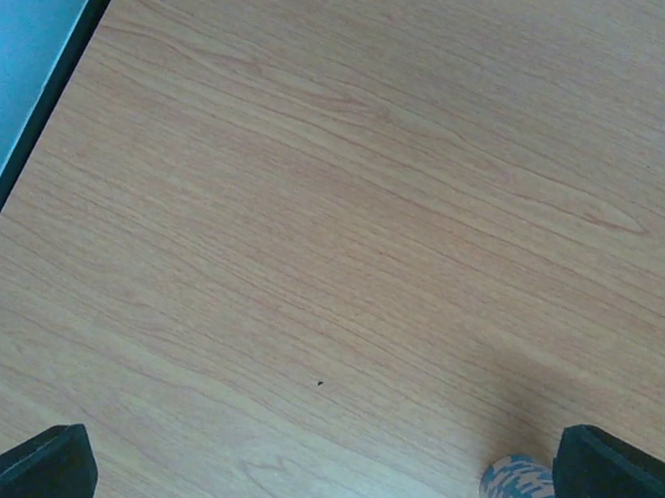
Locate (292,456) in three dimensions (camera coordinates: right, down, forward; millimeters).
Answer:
(-21, 110, 262)

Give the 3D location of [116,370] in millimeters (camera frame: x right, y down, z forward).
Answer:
(-120, 68, 273)

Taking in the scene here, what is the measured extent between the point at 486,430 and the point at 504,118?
0.538ft

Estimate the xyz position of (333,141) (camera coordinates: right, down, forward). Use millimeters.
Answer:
(1, -58, 278)

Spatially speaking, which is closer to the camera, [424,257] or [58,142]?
[424,257]

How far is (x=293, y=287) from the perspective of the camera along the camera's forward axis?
271 millimetres

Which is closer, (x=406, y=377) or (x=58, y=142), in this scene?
(x=406, y=377)

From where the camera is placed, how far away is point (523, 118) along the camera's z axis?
271 mm

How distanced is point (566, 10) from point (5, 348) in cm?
36.0

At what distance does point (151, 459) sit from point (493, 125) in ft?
0.846

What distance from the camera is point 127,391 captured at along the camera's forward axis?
272 mm

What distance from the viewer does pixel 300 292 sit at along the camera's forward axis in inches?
10.66

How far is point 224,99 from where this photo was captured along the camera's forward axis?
284 mm

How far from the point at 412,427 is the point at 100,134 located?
238 millimetres

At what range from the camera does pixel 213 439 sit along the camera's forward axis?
0.266 m

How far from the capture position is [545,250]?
0.866ft

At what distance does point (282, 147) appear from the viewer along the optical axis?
0.279 m

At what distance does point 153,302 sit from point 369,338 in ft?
0.396

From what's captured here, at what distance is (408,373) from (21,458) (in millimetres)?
211

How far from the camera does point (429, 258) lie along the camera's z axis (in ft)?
0.879
